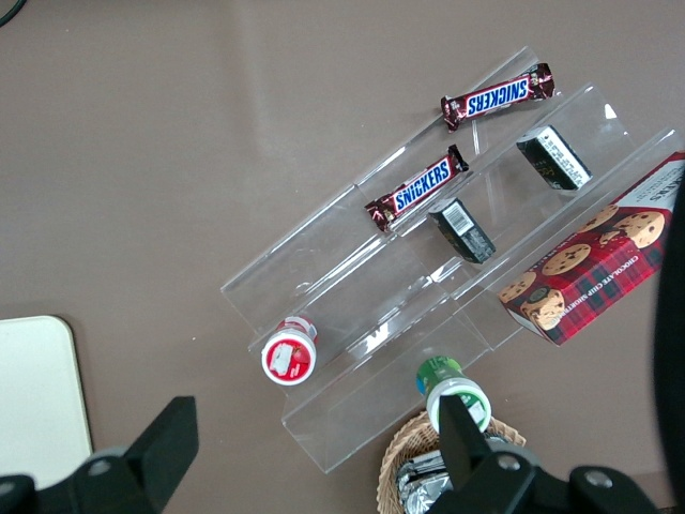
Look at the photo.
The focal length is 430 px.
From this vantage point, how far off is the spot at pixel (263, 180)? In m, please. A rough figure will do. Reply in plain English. I'd estimate 0.57 m.
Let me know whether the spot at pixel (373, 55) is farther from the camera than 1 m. No
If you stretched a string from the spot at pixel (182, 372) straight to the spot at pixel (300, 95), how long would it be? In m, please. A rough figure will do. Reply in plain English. About 0.41 m apart.
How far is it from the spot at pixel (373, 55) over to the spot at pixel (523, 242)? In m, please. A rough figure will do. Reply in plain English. It's about 0.31 m.
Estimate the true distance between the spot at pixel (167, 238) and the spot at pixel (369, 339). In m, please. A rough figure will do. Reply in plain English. Estimated: 0.30 m.
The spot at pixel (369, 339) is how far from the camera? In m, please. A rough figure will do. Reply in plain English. Depth: 0.54 m.
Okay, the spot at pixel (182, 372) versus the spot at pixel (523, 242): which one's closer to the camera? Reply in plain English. I'd say the spot at pixel (523, 242).
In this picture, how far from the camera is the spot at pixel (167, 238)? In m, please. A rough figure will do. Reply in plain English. 0.57 m, roughly.
